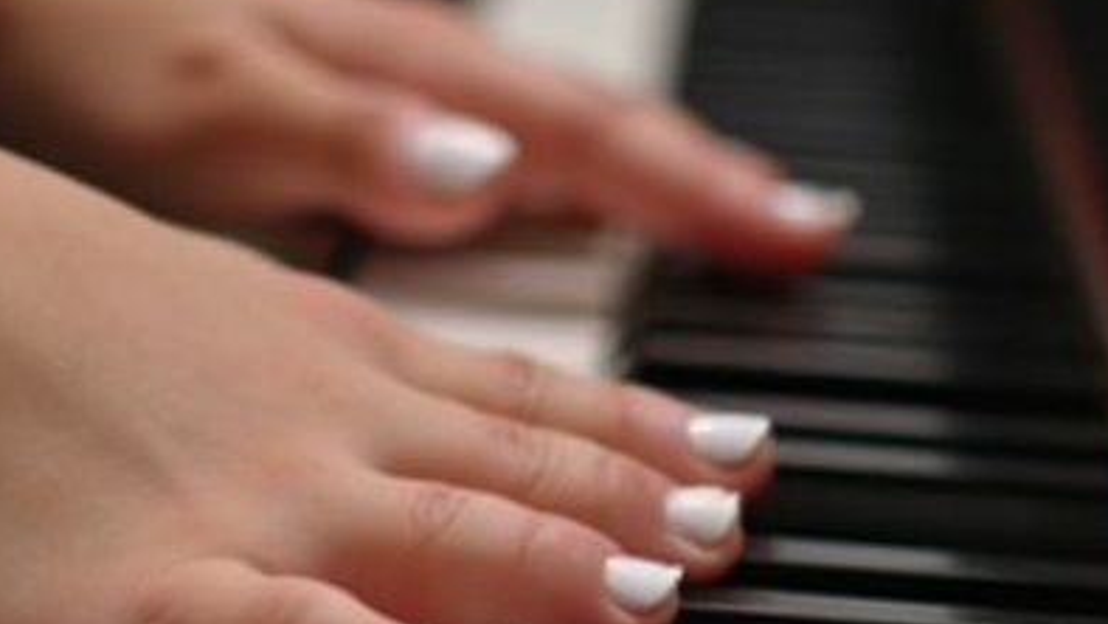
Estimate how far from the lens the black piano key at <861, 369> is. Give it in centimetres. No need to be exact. 78
